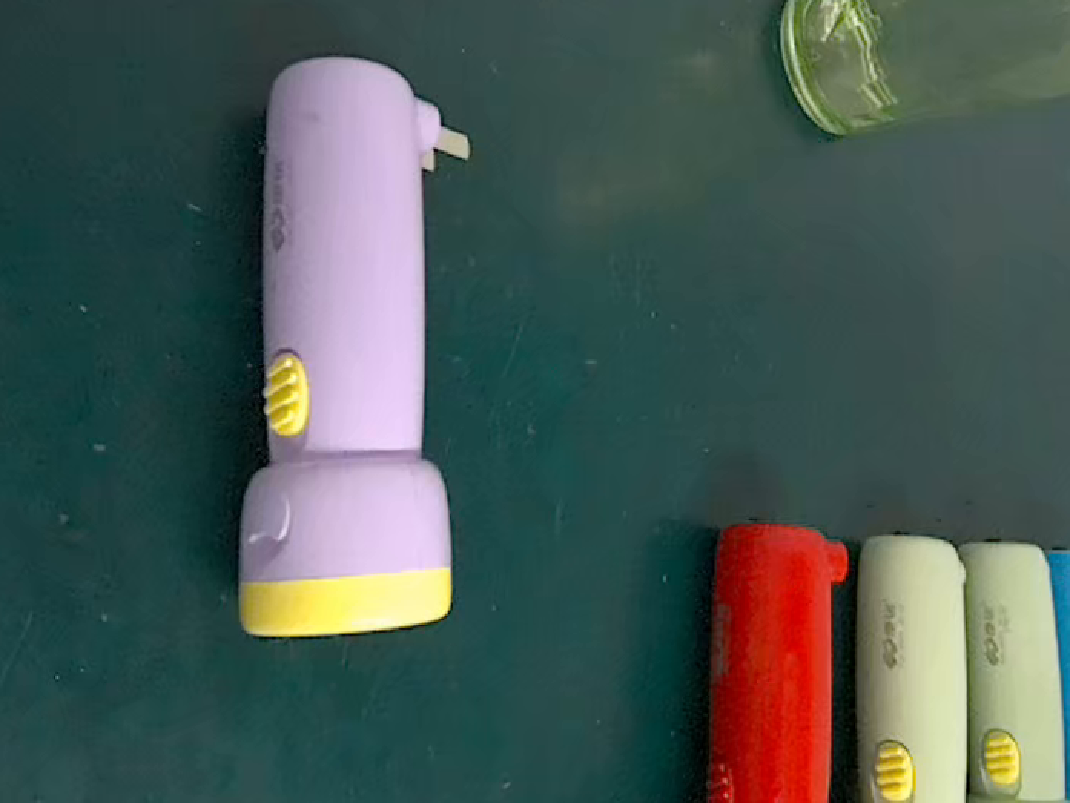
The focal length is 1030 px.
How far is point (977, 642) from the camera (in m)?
0.393
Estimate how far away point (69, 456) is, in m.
0.219
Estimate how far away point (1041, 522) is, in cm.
47.2
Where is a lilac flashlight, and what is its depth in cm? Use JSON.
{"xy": [349, 496], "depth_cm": 21.6}
